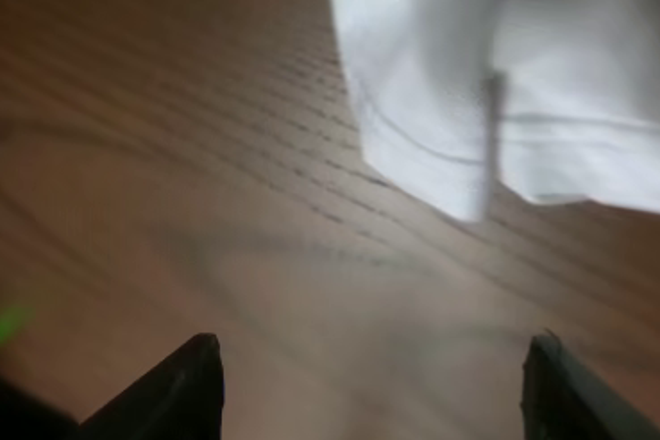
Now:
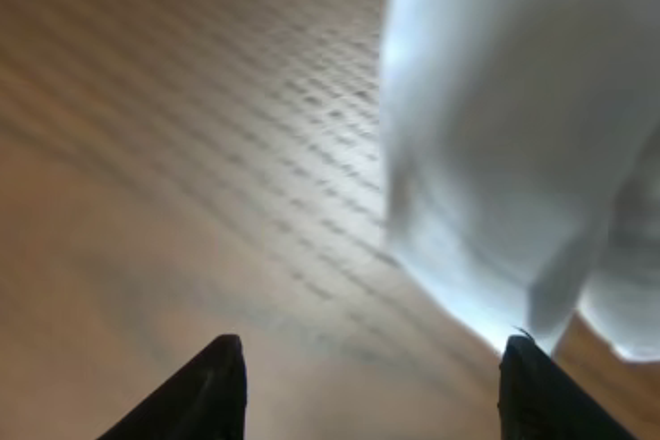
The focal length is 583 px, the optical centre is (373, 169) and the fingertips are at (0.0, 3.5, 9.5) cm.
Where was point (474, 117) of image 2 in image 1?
[388, 56]
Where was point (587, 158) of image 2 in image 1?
[455, 67]
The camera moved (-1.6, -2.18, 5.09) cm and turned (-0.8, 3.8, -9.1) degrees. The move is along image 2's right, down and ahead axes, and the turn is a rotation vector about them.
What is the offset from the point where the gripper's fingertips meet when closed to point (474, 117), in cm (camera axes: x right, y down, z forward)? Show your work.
Same point in image 1: (388, 56)
Lens distortion: small
With the camera's turn undone = (388, 56) rotated by (0.8, -3.8, 9.1) degrees = (368, 48)
Shift in x = 368 - 474 = -106 px
Pixels from centre = 368 - 373 = -5 px
Depth = (focal length × move right - pixels from centre × move ahead) / shift = (583 × (-1.6) - (-5) × 5.09) / (-106) = (-932.8 - (-25.45)) / (-106) = -907.35 / (-106) = 8.6 cm
Right of the camera = (x - centre x) × depth / focal length = (474 - 373) × 8.6 / 583 = 1.5 cm
Down from the camera = (y - centre y) × depth / focal length = (117 - 169) × 8.6 / 583 = -0.8 cm
From the fingertips = (right, down, depth) - fingertips = (1.5, -0.8, 8.6) - (0.0, 3.5, 9.5) = (1.5, -4.3, -0.9) cm
Between the fingers? no
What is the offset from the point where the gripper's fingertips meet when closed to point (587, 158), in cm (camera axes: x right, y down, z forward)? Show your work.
Same point in image 1: (455, 67)
Lens distortion: small
With the camera's turn undone = (455, 67) rotated by (0.8, -3.8, 9.1) degrees = (432, 71)
Shift in x = 432 - 587 = -155 px
Pixels from centre = 432 - 373 = 59 px
Depth = (focal length × move right - pixels from centre × move ahead) / shift = (583 × (-1.6) - 59 × 5.09) / (-155) = (-932.8 - 300.31) / (-155) = -1233.11 / (-155) = 8.0 cm
Right of the camera = (x - centre x) × depth / focal length = (587 - 373) × 8.0 / 583 = 2.9 cm
Down from the camera = (y - centre y) × depth / focal length = (158 - 169) × 8.0 / 583 = -0.2 cm
From the fingertips = (right, down, depth) - fingertips = (2.9, -0.2, 8.0) - (0.0, 3.5, 9.5) = (2.9, -3.7, -1.5) cm
Between the fingers? no
